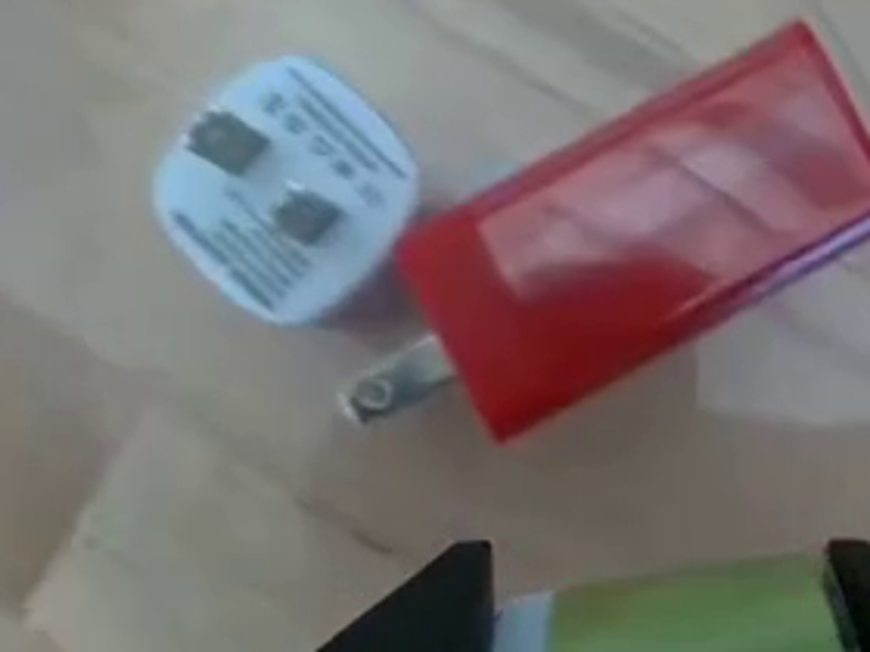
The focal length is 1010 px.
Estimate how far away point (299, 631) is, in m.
0.170
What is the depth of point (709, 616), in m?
0.095
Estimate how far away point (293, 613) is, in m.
0.170
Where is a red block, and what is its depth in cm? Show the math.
Position in the image: (644, 234)
Opposite edges: (441, 344), (860, 119)
Span in the image = √((860 − 441)² + (344 − 119)²) = 476 px
True span ≈ 5.5 cm
Distance = focal length × true span ÷ span in the image = 1010 × 5.5 ÷ 476 = 11.7 cm
